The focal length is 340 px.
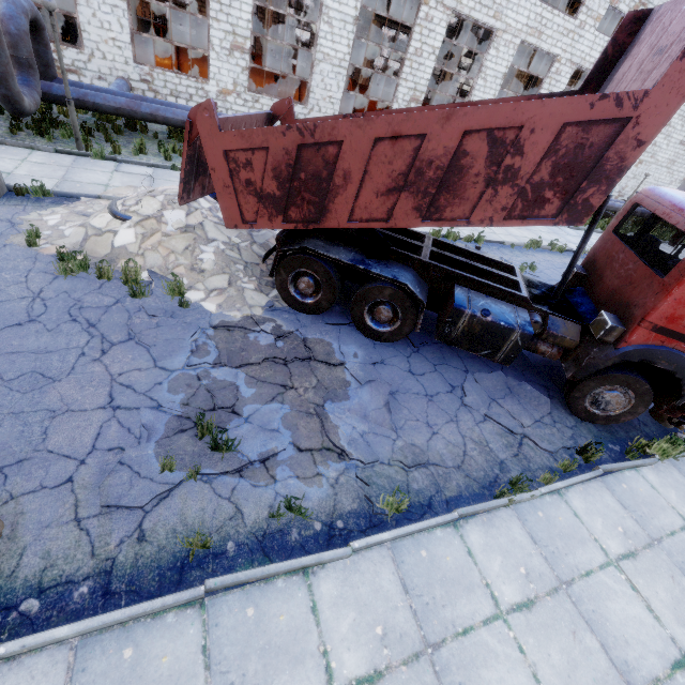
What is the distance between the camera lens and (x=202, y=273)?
267 inches

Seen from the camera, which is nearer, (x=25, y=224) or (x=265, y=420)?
(x=265, y=420)

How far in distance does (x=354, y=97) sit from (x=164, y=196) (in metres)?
28.5

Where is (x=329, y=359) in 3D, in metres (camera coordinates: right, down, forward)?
(-0.24, 0.30, 6.13)

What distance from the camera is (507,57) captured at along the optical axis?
1816cm

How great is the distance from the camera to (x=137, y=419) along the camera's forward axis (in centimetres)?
443

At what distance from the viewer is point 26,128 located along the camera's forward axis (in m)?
10.7

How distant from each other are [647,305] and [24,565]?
8198mm

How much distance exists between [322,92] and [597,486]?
62.0 ft

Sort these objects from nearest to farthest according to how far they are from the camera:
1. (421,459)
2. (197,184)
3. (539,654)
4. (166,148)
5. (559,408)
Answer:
(539,654) → (421,459) → (197,184) → (559,408) → (166,148)

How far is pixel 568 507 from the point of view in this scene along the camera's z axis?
5039 mm

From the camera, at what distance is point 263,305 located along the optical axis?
680cm

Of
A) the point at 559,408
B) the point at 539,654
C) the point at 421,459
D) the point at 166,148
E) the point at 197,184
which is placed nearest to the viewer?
the point at 539,654

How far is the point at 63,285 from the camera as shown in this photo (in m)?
5.94

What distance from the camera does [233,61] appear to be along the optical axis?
14.8m

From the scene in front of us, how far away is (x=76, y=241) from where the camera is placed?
677cm

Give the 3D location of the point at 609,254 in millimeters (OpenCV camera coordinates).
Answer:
(5132, -1697, 6582)

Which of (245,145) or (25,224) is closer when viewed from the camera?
(245,145)

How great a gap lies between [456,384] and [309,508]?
146 inches

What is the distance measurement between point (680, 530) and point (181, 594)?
6976 mm

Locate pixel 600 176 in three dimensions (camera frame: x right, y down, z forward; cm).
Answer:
(320, -206, 423)

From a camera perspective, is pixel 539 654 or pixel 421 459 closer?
pixel 539 654

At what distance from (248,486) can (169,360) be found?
94.9 inches
